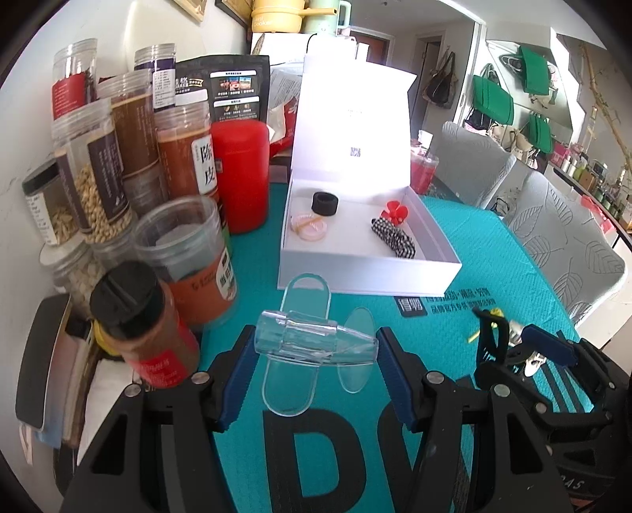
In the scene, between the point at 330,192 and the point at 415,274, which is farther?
the point at 330,192

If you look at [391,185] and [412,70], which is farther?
[412,70]

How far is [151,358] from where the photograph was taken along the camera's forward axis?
5.38 inches

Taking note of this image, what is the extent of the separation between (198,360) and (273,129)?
0.427 meters

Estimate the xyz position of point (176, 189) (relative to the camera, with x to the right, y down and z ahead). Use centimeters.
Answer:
(-14.1, -7.9, 21.0)

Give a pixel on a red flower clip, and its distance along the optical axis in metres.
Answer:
(395, 212), 0.380 metres

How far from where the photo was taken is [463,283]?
31.8 cm

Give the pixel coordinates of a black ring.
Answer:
(324, 203)

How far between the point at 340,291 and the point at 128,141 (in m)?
0.276

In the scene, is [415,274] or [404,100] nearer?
[415,274]

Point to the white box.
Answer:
(367, 272)

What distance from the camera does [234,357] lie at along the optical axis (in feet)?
0.289

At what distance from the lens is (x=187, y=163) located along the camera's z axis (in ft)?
0.642

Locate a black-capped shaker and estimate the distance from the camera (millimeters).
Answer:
[138, 328], 120 millimeters

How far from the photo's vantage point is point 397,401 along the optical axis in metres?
0.077

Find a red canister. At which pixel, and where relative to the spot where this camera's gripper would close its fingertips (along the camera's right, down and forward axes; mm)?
[241,174], offset (-91, -150, 144)

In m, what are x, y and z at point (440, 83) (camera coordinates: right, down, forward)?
(1.152, -1.681, 1.517)

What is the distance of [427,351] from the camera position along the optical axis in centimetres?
23.3

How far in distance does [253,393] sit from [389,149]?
436 millimetres

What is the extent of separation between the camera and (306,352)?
101 mm

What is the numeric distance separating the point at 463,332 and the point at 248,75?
51.0 centimetres

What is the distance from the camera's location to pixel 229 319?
23.4 centimetres

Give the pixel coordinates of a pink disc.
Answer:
(309, 227)
